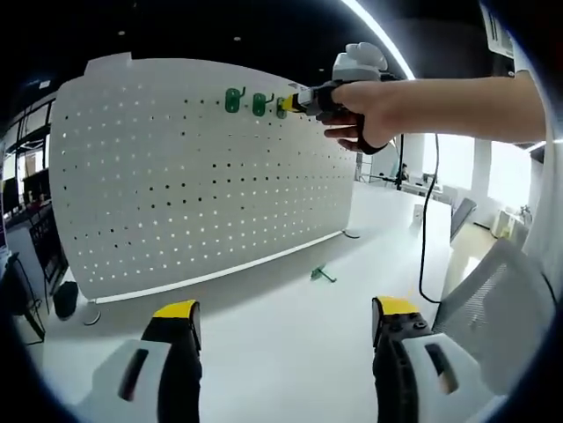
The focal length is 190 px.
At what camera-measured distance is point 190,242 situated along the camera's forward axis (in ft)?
0.93

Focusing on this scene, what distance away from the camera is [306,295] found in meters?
0.30

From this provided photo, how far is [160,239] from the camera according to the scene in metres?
0.25

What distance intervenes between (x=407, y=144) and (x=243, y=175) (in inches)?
216.72

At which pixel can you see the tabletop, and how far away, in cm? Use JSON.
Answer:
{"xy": [282, 352], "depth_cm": 19.2}

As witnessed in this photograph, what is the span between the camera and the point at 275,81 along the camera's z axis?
28.7 cm

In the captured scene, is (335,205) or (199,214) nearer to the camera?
(199,214)

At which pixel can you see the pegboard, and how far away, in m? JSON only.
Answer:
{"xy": [201, 176], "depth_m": 0.266}

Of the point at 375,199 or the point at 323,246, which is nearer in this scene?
the point at 323,246

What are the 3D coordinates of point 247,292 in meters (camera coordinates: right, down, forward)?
(-0.064, 0.134, 0.302)

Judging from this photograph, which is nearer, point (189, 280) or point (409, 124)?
point (409, 124)

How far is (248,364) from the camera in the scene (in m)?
0.17

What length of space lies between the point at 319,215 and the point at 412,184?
134.16 inches

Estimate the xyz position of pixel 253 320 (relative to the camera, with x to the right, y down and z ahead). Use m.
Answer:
(-0.045, 0.155, 0.242)

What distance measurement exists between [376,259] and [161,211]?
0.47m

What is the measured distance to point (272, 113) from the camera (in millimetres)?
307

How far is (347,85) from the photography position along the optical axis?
17.8cm

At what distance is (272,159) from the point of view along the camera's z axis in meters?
0.34

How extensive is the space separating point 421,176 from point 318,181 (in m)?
3.84
